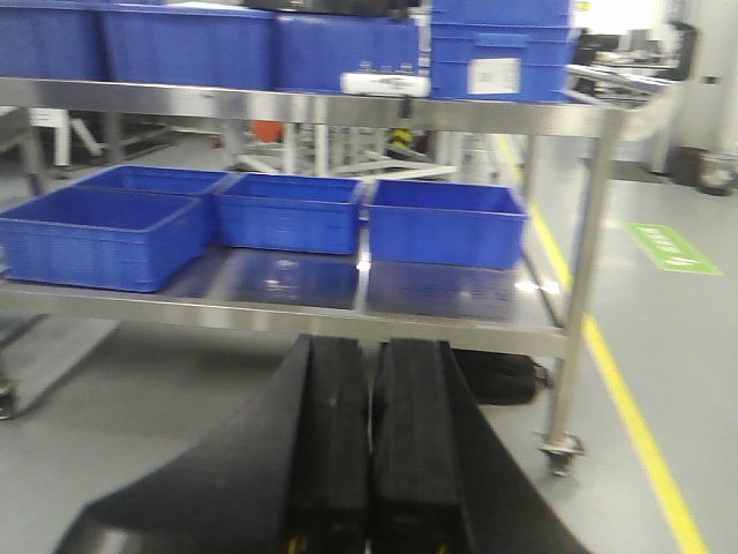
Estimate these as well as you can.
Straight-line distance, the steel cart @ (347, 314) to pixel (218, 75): 0.60 m.
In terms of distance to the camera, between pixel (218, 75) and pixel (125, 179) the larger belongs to pixel (125, 179).
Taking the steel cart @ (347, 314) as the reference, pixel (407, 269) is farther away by 0.27 m.
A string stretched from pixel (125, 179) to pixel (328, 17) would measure 1.03 m.
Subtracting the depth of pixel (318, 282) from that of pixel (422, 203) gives 0.40 m.
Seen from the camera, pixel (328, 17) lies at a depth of 1.24 m.
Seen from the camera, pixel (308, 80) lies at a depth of 1.27 m.
